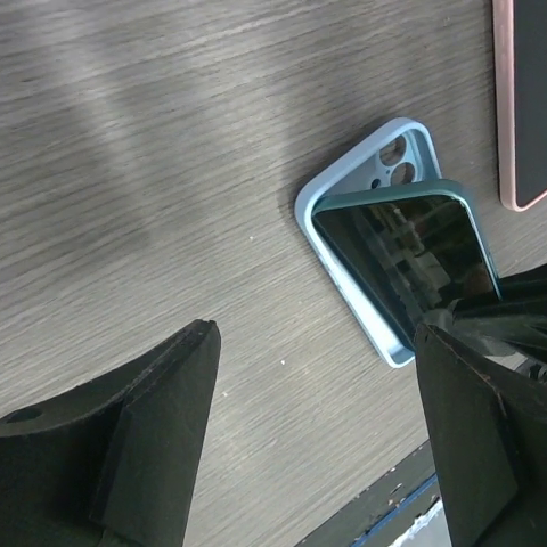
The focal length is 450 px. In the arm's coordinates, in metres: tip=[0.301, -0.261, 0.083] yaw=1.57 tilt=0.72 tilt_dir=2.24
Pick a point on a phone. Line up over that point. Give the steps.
Phone: at (407, 239)
Going straight down, the gripper lands at: (231, 261)
Error right in the image ≈ 0.057 m
Error up in the image ≈ 0.014 m
Image right, in the arm's axes = (cos(yaw), sin(yaw)) = (cos(1.57), sin(1.57)) = (0.001, 1.000)
Image up, in the arm's axes = (-sin(yaw), cos(yaw)) = (-1.000, 0.001)
Move = error right × image right + error up × image up = 0.057 × (0.001, 1.000) + 0.014 × (-1.000, 0.001) = (-0.014, 0.057) m
Goal = tip + move = (0.301, -0.261) + (-0.014, 0.057) = (0.287, -0.204) m
Distance to move = √((-0.014)² + 0.057²) = 0.059 m
Lined up to begin with (within 0.02 m)? 0.059 ≥ 0.02, so no
